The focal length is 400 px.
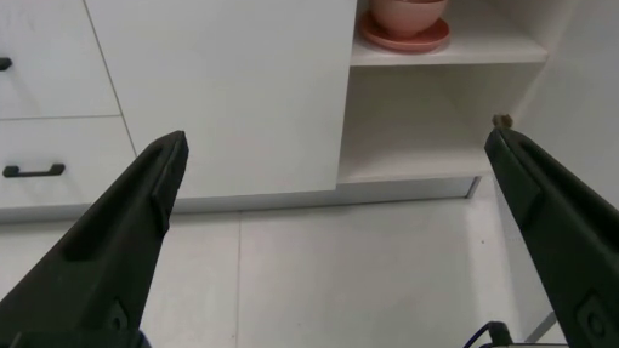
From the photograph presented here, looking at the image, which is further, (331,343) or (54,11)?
(331,343)

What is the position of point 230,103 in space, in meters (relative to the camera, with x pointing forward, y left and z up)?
(0.670, 0.133, 0.118)

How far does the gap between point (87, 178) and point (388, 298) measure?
620 mm

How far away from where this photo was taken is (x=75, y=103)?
2.113ft

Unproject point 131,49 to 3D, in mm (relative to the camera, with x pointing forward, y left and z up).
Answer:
(593, 265, 187)

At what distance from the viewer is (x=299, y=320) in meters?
0.748

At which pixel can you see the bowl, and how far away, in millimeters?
(409,5), 656 millimeters

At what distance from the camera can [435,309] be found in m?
0.772

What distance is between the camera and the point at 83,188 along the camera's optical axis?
2.508 ft

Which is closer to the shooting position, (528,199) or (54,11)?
(528,199)

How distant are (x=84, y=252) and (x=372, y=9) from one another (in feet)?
2.343

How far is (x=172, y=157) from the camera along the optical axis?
0.116 meters

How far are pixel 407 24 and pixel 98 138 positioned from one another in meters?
0.570

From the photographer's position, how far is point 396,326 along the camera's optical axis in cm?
74.6

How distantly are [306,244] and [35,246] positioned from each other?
1.856 feet

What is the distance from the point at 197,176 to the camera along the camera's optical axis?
76.8cm

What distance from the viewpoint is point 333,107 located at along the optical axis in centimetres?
69.6

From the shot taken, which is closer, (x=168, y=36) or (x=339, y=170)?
(x=168, y=36)
